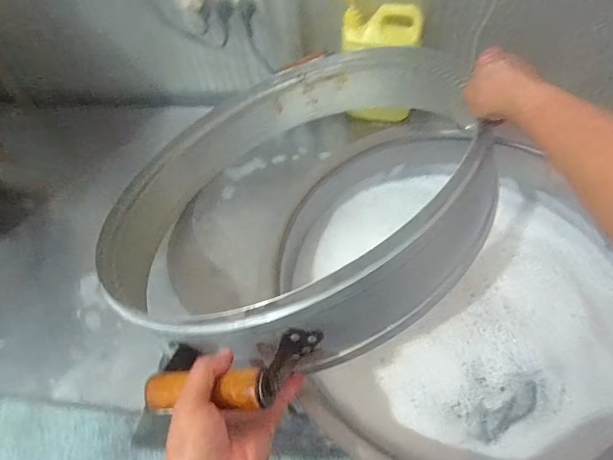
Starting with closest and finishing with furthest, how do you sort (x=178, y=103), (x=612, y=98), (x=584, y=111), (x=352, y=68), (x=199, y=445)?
1. (x=199, y=445)
2. (x=584, y=111)
3. (x=352, y=68)
4. (x=612, y=98)
5. (x=178, y=103)

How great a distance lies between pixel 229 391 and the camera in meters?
0.30

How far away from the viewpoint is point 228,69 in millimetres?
879

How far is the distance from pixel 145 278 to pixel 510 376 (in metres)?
0.52

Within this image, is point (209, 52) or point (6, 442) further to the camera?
point (209, 52)

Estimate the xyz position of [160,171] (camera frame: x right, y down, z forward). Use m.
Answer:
(-0.259, -0.105, 0.700)

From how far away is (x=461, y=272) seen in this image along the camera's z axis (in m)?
0.41

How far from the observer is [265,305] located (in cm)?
33.9

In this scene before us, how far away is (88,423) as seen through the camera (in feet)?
1.72

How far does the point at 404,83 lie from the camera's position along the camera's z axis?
655 millimetres

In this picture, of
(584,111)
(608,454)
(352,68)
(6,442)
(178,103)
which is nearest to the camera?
(584,111)

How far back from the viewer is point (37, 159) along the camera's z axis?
927 millimetres

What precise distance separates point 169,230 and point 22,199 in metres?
0.41

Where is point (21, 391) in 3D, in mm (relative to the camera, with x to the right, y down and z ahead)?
(-408, 231, 567)

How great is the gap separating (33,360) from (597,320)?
79.1cm

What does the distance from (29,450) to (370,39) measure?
82.0 cm

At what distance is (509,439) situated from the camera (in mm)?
411

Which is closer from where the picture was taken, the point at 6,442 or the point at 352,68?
the point at 6,442

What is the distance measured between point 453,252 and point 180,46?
2.426 feet

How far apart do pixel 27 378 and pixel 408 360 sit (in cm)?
55.7

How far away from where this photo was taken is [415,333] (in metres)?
0.49

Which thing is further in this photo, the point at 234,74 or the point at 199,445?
the point at 234,74

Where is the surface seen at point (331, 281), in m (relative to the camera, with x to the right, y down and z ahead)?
(0.022, 0.044, 0.336)
